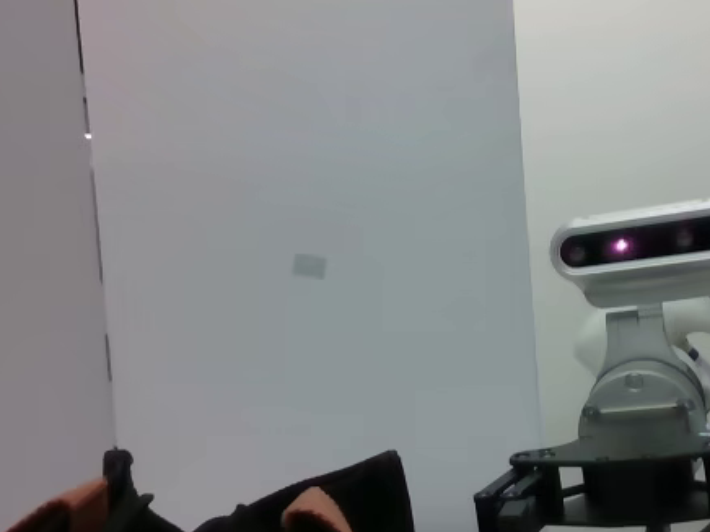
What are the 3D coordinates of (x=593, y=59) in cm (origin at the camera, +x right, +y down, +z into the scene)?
(48.2, -41.8, 201.0)

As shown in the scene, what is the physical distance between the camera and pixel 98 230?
894 mm

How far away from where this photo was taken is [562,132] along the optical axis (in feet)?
6.65

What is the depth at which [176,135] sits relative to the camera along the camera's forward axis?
88.7 cm

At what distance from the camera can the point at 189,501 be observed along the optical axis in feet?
2.90

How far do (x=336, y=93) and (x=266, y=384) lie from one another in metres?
0.26

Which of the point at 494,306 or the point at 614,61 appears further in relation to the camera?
the point at 614,61

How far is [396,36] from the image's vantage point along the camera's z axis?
853mm

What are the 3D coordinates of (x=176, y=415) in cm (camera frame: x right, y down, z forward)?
(-15.8, 13.3, 88.6)

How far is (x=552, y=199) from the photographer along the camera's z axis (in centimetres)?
203.4

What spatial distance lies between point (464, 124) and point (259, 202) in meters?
0.19

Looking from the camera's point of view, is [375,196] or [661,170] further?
[661,170]

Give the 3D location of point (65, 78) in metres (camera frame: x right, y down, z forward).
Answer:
(-0.247, -0.160, 0.878)

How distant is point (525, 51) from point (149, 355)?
4.473 ft

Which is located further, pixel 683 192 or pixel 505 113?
pixel 683 192

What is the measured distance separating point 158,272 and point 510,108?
0.34 meters

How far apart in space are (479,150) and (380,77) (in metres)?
0.11

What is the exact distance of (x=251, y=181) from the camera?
34.53 inches

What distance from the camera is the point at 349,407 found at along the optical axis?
2.840 ft

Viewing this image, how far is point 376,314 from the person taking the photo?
862mm

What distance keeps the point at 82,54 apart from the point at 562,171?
1306 mm
